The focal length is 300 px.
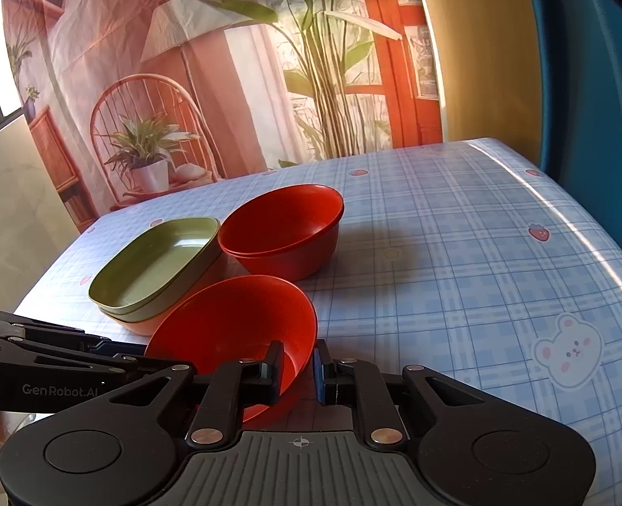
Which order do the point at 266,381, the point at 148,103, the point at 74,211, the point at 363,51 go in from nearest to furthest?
the point at 266,381
the point at 363,51
the point at 148,103
the point at 74,211

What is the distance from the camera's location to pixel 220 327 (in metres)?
0.205

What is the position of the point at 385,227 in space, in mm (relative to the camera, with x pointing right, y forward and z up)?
(79, 316, 28)

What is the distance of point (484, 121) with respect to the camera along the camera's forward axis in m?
0.561

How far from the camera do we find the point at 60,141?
70.7 cm

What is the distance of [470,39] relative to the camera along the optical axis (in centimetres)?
45.4

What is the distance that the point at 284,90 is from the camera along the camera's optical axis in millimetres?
565

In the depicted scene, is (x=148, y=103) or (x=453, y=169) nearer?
(x=453, y=169)

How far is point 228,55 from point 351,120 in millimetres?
293

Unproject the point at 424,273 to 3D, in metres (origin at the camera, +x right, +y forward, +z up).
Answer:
(0.097, 0.247, -0.016)

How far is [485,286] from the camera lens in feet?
0.708

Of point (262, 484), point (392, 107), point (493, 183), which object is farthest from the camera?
point (392, 107)

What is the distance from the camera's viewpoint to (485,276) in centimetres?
22.4

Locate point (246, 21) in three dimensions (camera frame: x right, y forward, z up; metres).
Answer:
(-0.121, 0.476, 0.468)

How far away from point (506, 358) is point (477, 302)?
0.055 meters

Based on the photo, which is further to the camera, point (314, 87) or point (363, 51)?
point (314, 87)

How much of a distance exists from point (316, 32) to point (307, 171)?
0.286m

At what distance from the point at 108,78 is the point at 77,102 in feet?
0.537

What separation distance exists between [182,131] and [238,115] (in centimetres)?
15.4

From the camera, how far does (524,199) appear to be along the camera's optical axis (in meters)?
0.301

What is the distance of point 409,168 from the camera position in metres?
0.429

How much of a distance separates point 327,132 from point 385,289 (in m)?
0.458

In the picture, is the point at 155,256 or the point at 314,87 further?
the point at 314,87
